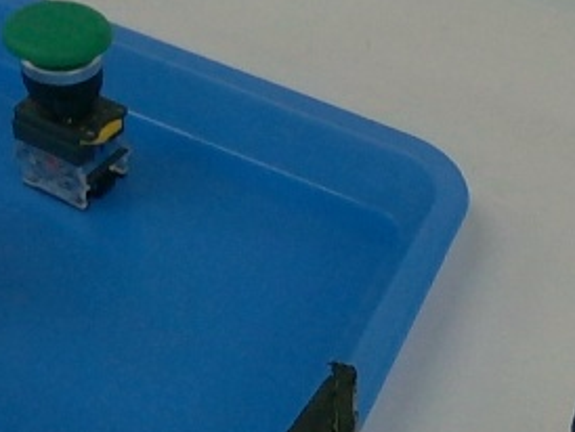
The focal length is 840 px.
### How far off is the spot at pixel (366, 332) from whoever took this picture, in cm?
28.7 centimeters, roughly.

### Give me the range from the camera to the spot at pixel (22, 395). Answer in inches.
Around 11.5 inches.

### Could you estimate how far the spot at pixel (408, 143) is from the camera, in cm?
It's 36.1 centimeters away.

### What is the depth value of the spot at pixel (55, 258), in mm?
Its depth is about 335 millimeters.

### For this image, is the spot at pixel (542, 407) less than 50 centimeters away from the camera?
Yep

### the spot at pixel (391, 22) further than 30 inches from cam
Nope

